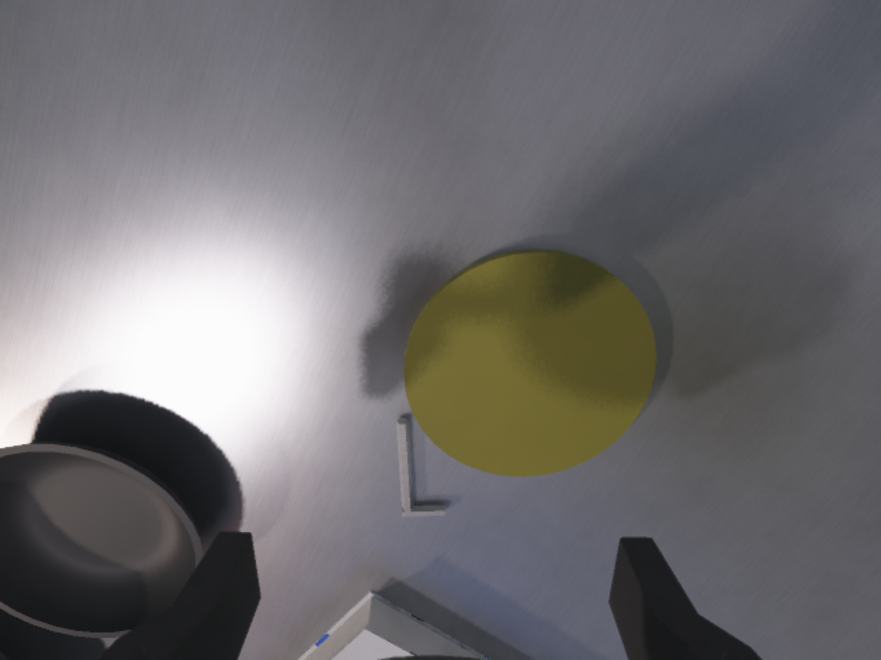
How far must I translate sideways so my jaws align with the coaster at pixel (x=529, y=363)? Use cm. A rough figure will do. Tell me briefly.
It's 3 cm right.
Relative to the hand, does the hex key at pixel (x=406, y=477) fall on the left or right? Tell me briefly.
Left, no doubt.
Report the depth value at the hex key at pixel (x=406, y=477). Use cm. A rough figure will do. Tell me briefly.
Maybe 20 cm.
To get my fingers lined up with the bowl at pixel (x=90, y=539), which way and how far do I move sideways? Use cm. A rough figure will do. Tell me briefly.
Best guess: 13 cm left.
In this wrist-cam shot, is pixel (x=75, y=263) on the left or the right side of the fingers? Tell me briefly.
Pretty sure it's left.
